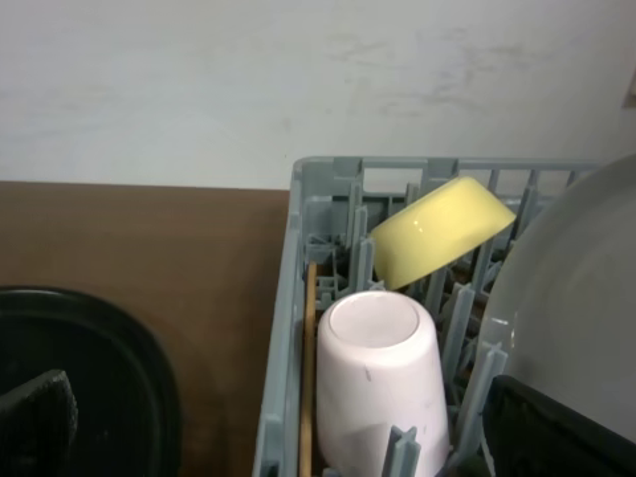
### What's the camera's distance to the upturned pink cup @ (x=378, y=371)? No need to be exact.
203mm.

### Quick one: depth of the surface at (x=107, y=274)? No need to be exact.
429mm.

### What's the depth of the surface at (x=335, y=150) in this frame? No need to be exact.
603mm.

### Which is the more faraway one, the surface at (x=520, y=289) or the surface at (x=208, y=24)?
The surface at (x=208, y=24).

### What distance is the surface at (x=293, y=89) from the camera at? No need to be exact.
564mm.

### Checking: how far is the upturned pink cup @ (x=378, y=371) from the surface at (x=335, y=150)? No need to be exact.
441mm.

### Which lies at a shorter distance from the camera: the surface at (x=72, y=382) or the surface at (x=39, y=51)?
The surface at (x=72, y=382).

